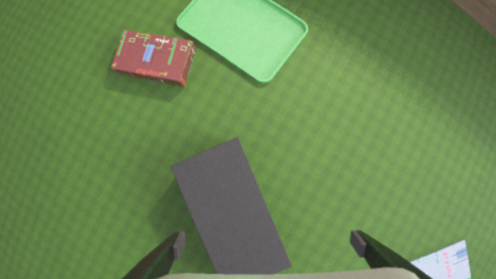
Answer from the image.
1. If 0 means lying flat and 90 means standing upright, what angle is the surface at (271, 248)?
0°.
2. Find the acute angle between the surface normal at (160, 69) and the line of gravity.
0°.
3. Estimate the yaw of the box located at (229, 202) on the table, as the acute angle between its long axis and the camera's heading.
24°.
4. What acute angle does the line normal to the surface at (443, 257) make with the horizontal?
79°.
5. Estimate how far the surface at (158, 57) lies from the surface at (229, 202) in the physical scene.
22.2 cm.
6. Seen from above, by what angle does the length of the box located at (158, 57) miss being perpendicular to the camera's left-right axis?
77°.
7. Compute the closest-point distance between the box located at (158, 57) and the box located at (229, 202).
10.4 cm.
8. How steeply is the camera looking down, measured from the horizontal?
85°.
